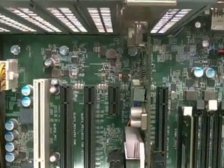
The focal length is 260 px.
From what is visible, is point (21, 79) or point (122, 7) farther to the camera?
point (21, 79)

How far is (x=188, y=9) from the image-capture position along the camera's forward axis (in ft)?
0.419

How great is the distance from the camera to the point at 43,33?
22.0cm

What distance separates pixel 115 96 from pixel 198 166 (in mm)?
95

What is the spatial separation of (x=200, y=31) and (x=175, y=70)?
4.0 cm

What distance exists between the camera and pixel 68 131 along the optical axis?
0.736ft

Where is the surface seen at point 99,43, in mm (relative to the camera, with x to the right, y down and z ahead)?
(-11, -34, 222)

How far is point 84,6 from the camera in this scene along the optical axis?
0.125 metres

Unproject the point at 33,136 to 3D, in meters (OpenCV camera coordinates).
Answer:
(-0.068, 0.045, 0.227)

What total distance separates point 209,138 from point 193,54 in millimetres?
74

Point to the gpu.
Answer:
[135,153]

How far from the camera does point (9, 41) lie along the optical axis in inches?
8.83

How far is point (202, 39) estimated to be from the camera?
0.719ft

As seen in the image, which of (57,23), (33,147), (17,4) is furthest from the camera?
(33,147)

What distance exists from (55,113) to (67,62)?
0.147 feet

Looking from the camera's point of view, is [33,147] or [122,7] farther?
[33,147]

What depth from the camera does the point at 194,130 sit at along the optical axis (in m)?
0.219

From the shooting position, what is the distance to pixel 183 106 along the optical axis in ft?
0.727

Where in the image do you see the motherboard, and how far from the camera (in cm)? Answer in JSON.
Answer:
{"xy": [89, 53], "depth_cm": 22.3}
